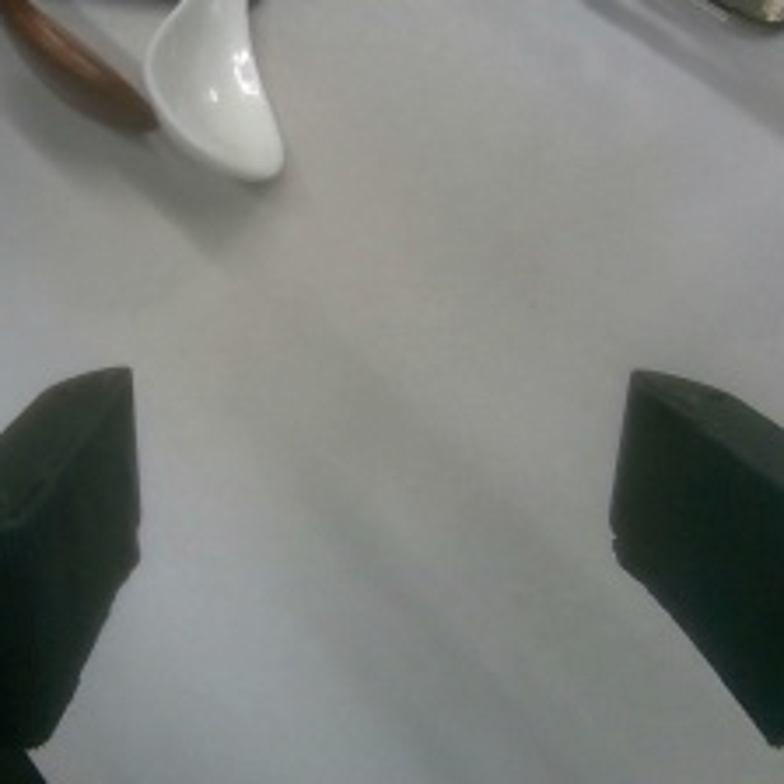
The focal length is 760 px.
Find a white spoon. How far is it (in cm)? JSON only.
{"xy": [208, 92], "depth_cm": 22.0}
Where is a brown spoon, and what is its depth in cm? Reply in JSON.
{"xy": [92, 89], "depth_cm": 21.2}
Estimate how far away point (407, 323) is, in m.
0.191
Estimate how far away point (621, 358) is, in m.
0.184
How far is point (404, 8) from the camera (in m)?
0.229
